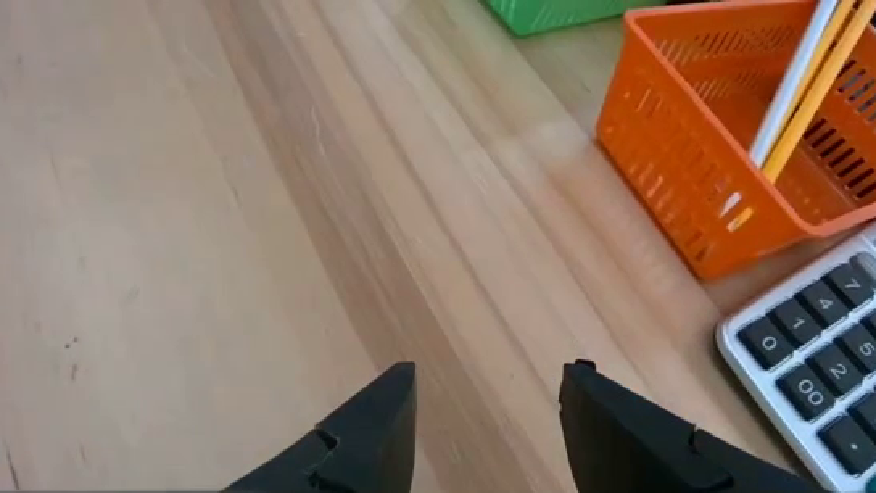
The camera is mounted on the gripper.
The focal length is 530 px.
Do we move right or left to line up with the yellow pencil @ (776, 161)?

right

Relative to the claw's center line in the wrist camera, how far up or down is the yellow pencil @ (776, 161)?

29 mm up

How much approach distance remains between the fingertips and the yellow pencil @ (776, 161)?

139 mm

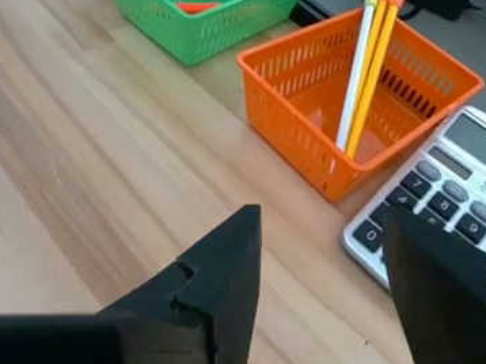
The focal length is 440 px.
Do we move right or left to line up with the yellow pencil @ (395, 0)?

right

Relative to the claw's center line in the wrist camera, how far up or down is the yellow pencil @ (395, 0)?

41 mm up

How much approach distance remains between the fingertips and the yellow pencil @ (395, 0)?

273 mm

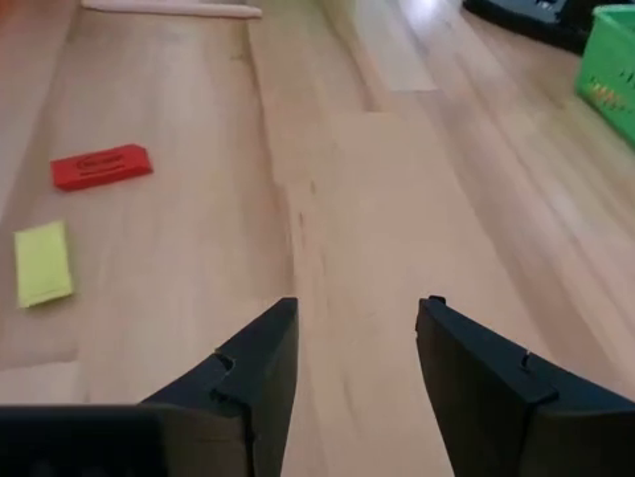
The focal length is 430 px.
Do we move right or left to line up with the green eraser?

left

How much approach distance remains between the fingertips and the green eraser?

73 mm

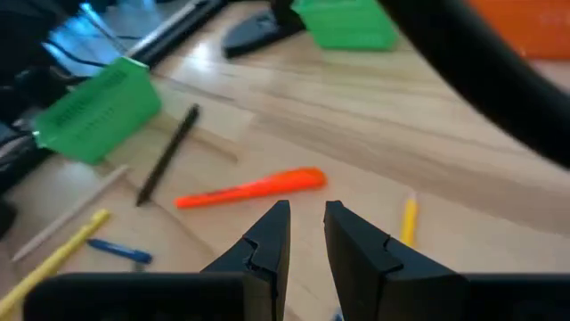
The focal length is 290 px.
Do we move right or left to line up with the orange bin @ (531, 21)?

right

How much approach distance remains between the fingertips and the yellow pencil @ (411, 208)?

65 mm

